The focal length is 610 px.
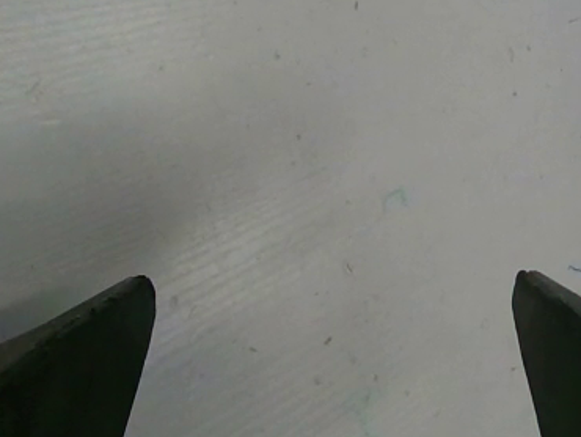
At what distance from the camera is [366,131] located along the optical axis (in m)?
0.25

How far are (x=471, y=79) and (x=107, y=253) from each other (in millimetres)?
180

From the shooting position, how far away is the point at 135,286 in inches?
5.60

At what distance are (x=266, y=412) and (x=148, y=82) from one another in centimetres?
12.3

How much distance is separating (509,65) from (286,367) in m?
0.18

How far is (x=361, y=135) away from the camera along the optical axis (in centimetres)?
24.5

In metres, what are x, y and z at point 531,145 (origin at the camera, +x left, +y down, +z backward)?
(-0.126, -0.038, -0.306)

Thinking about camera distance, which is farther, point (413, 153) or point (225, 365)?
point (413, 153)

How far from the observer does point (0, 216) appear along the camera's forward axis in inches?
7.04

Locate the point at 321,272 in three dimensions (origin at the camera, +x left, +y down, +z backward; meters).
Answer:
(-0.012, 0.021, -0.238)

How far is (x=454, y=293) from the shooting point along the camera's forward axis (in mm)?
280

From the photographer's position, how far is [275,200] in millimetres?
225

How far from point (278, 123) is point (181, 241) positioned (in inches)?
2.15

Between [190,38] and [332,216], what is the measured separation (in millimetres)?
84

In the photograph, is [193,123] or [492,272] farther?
[492,272]

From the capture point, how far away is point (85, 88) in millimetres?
188

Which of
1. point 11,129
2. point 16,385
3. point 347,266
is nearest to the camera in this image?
point 16,385

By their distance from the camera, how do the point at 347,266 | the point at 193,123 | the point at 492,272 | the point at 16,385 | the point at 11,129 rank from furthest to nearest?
the point at 492,272, the point at 347,266, the point at 193,123, the point at 11,129, the point at 16,385

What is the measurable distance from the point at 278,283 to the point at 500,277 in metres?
0.13

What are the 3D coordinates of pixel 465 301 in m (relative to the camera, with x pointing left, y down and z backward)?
(-0.083, 0.039, -0.284)

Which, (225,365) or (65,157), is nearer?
(65,157)

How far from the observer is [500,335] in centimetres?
30.0

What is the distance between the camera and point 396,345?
262mm
